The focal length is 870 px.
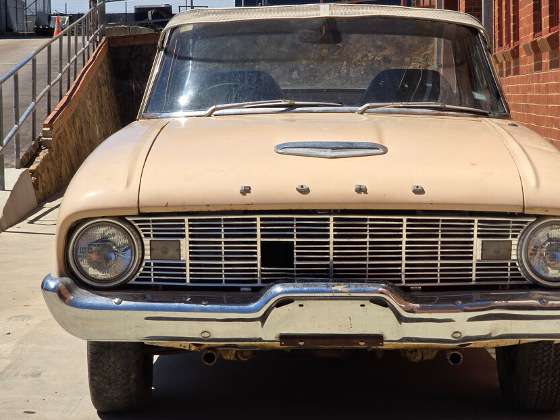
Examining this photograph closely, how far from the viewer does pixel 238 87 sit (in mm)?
4270

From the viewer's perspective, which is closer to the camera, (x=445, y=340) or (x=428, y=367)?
(x=445, y=340)

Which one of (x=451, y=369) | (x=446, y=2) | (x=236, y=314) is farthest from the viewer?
(x=446, y=2)

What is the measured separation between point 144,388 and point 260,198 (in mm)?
1155

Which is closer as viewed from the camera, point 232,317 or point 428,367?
point 232,317

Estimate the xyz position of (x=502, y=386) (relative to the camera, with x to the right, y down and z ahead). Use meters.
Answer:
(1.01, 0.80, 3.90)

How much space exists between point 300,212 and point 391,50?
1.55m

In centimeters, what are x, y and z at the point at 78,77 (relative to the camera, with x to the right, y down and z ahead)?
(-330, -218, 1450)

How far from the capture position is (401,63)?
14.3 ft

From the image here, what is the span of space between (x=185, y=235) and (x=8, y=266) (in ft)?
13.8

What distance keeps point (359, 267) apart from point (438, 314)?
343mm

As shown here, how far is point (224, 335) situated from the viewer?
3.13 m

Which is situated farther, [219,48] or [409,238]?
[219,48]

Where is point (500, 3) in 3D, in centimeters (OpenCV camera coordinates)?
(306, -287, 1195)

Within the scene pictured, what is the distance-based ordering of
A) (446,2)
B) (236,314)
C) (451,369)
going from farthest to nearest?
(446,2) → (451,369) → (236,314)

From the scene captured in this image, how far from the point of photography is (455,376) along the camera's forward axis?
4.27 metres

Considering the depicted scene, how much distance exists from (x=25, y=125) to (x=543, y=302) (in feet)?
34.6

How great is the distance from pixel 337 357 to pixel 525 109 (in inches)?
271

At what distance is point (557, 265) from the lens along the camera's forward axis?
321cm

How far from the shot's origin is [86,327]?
3219mm

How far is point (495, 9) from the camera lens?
40.6 ft

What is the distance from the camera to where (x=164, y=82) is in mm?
4417

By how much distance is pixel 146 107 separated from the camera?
4374mm
